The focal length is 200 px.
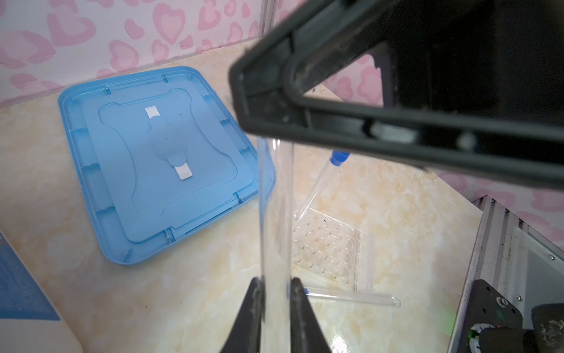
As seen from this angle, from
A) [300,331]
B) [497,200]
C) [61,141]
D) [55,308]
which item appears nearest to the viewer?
[300,331]

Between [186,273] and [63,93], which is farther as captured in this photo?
[63,93]

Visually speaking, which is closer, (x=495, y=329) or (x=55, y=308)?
(x=55, y=308)

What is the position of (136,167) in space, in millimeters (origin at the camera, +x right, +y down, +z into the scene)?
(-214, -12, 307)

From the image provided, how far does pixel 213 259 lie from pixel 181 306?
58mm

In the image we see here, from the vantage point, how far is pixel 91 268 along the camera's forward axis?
0.776 feet

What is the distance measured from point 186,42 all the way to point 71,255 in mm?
478

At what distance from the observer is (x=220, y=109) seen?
406 mm

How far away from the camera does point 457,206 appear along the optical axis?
0.413 metres

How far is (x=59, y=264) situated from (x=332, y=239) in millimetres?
357

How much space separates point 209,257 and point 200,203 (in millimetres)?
75

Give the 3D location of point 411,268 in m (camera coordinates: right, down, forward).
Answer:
(0.223, 0.141, 0.322)

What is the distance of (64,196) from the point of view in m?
0.270

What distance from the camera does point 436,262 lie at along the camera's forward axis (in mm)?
337

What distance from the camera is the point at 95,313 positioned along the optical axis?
0.715 ft

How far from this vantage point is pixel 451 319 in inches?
11.57

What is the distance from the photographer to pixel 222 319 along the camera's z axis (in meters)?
0.238
